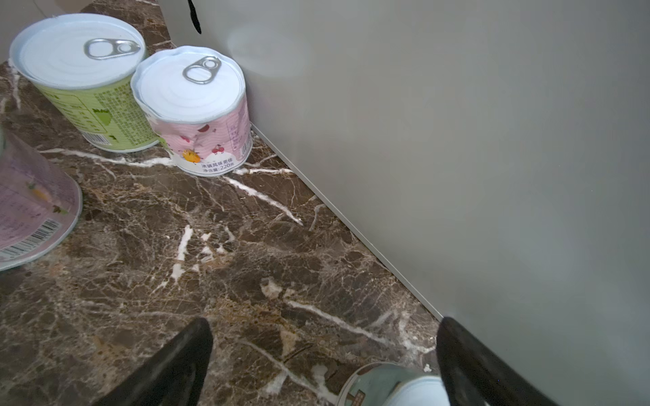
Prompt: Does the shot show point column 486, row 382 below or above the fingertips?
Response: Point column 486, row 382 appears below the fingertips in the shot.

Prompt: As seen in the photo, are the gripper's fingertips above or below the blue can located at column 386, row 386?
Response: In the photo, the gripper's fingertips are above the blue can located at column 386, row 386.

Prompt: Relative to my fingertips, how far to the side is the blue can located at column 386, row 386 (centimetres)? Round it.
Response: 3 centimetres to the right to line up with the blue can located at column 386, row 386.

